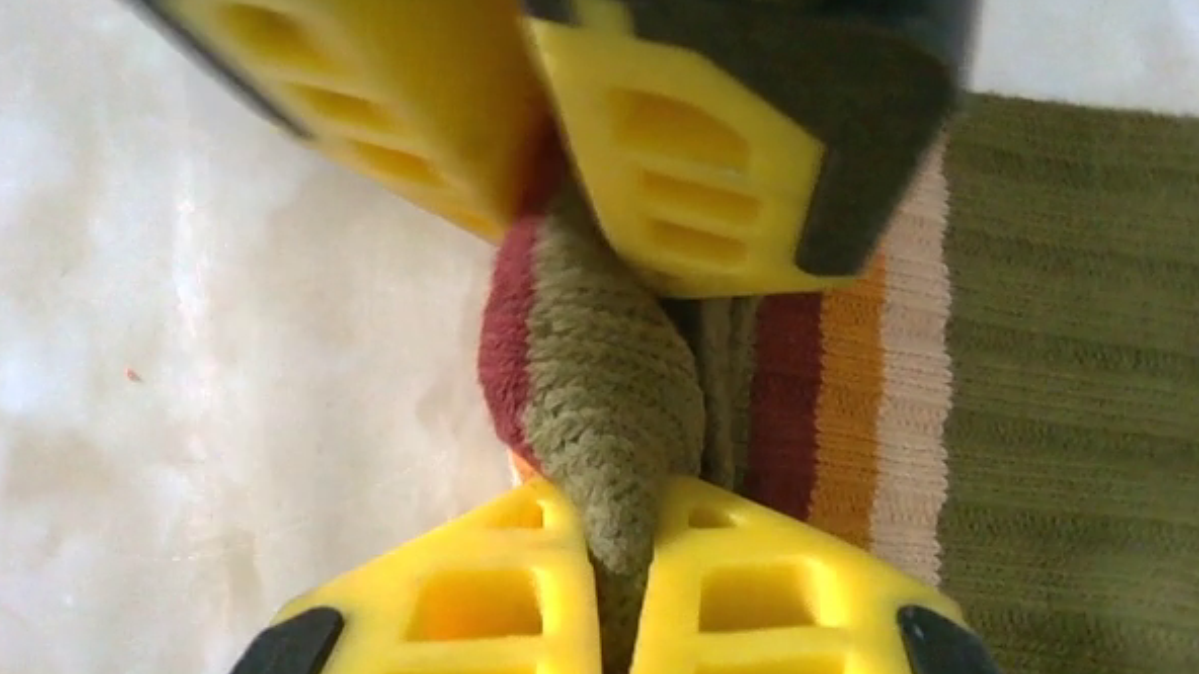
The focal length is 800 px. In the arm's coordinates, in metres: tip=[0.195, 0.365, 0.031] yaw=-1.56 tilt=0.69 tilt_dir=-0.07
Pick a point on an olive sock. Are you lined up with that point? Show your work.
Olive sock: at (604, 375)
Going straight down, the gripper lands at: (588, 503)
Offset right in the image ≈ 0.000 m
Offset up in the image ≈ 0.017 m
Image right, in the arm's axes = (cos(yaw), sin(yaw)) = (cos(-1.56), sin(-1.56)) = (0.011, -1.000)
Image up, in the arm's axes = (-sin(yaw), cos(yaw)) = (1.000, 0.011)
Move = offset right * image right + offset up * image up = 0.000 * (0.011, -1.000) + 0.017 * (1.000, 0.011) = (0.017, 0.000) m
Target = tip + move = (0.195, 0.365) + (0.017, 0.000) = (0.212, 0.365) m
Distance to move = sqrt(0.017^2 + 0.000^2) = 0.017 m
Lined up (within 0.02 m)? 0.017 < 0.02, so yes
